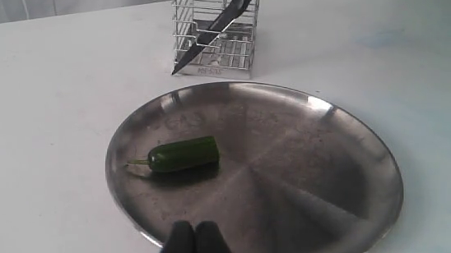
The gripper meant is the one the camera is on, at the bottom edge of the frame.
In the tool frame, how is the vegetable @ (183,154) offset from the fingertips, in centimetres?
0.6 to the left, 6.2 down, 23.0 forward
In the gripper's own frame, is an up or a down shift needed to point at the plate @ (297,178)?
down
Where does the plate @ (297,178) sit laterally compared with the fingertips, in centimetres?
9.5 to the right
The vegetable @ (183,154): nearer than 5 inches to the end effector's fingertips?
Nope.
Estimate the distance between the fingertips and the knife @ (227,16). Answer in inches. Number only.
15.7
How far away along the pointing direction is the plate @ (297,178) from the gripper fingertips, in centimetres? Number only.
22.6
